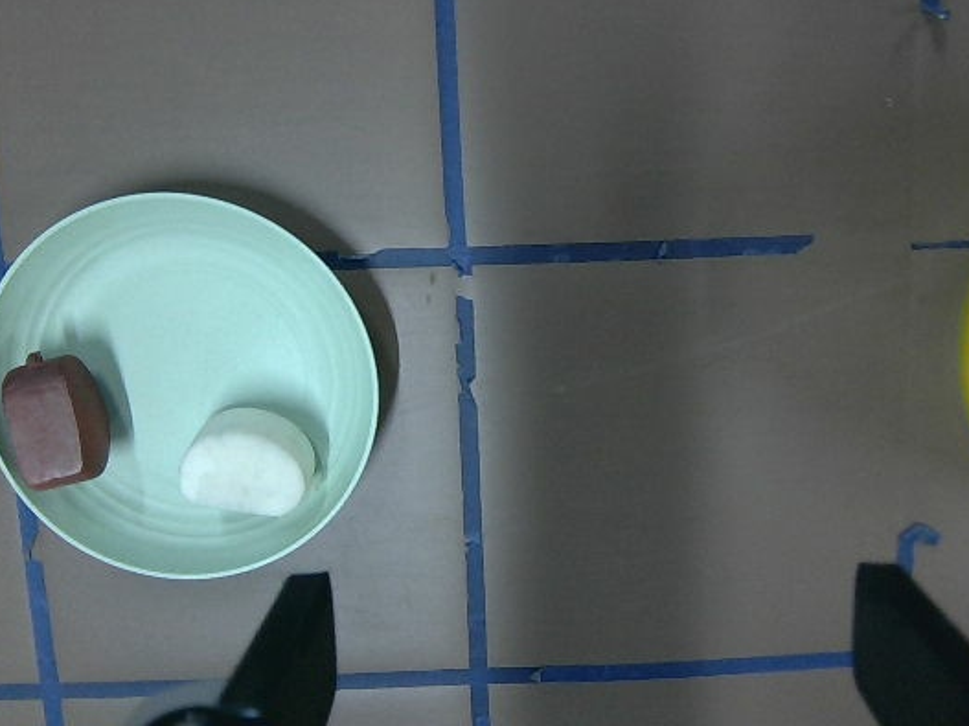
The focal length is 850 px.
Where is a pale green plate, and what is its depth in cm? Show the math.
Pixel: (195, 311)
Edge pixels: (176, 193), (176, 576)
Apparent size = 576 - 193 = 383 px
True size: about 19.9 cm
Distance from the camera = focal length * true size / apparent size = 850 * 19.9 / 383 = 44.2 cm
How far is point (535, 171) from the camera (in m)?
0.439
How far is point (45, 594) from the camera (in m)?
0.472
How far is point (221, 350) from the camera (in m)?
0.448
